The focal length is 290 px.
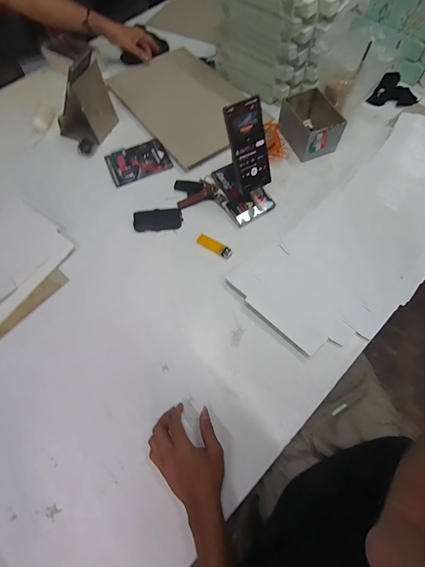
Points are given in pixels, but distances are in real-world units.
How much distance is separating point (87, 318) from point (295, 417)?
41.9 centimetres

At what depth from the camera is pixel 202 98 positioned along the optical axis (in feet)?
2.75

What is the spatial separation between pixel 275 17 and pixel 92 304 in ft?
2.44

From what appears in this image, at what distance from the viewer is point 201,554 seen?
1.291ft

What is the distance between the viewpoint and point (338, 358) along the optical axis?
1.702 ft

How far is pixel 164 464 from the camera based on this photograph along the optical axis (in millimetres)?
444

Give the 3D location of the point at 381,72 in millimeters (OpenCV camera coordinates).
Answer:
(377, -472, 646)

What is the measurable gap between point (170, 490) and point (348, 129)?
33.99 inches

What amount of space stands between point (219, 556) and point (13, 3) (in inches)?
50.13

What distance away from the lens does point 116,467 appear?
472 mm

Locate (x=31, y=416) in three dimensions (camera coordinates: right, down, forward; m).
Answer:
(-0.312, 0.228, 0.497)

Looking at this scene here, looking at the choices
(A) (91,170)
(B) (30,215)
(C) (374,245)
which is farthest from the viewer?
(A) (91,170)

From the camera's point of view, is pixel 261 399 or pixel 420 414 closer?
pixel 261 399

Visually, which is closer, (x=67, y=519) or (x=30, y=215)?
(x=67, y=519)

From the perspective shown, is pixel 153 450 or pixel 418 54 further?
pixel 418 54

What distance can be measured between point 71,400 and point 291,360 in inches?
15.55

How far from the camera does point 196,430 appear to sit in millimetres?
486

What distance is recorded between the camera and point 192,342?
1.791 ft

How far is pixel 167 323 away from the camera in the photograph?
0.56m

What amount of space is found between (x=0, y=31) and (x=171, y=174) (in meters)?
1.58

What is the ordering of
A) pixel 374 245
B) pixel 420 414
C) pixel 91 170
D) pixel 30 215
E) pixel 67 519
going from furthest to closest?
1. pixel 420 414
2. pixel 91 170
3. pixel 30 215
4. pixel 374 245
5. pixel 67 519

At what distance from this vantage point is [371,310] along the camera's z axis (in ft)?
1.81

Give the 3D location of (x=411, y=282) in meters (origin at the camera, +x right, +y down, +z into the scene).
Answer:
(0.388, -0.003, 0.565)
